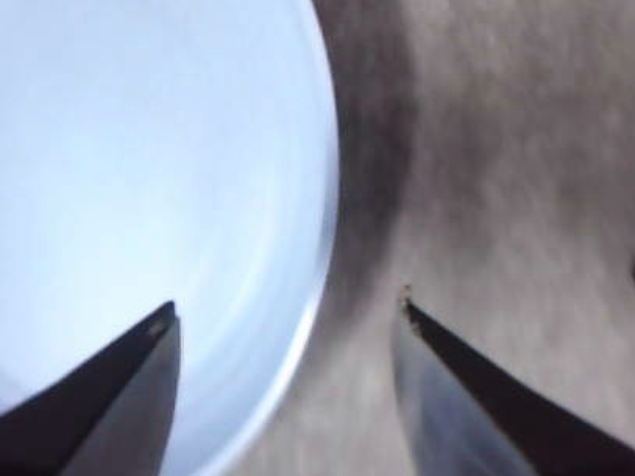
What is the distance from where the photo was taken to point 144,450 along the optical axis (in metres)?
0.107

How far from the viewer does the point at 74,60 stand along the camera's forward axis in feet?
0.681

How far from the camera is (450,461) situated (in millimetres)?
105

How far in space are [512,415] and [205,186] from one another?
0.121 meters

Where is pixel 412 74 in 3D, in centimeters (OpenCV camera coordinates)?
(2.3, -3.9, 16.8)

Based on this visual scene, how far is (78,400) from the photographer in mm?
92

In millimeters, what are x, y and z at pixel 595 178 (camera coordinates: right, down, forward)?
(60, -13, 154)

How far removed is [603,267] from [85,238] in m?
0.143

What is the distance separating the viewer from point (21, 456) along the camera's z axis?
0.079 metres

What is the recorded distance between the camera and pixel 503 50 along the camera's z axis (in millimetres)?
159

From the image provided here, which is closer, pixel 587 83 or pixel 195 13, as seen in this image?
pixel 587 83

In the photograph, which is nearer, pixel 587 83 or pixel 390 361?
pixel 587 83

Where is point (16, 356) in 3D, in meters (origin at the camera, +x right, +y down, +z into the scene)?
(-0.096, 0.038, 0.224)

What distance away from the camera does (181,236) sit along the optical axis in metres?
0.197

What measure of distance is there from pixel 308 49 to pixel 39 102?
0.329 feet

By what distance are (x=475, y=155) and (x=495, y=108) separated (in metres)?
0.012

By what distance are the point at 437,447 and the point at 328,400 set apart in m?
0.078

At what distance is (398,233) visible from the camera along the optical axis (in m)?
0.174

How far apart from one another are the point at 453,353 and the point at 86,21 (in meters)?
0.154

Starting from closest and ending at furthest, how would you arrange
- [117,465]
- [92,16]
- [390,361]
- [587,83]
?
[117,465] → [587,83] → [390,361] → [92,16]

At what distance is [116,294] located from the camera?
0.681ft

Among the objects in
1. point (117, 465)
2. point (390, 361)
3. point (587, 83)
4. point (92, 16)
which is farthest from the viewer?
point (92, 16)

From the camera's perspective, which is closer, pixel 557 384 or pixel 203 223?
pixel 557 384
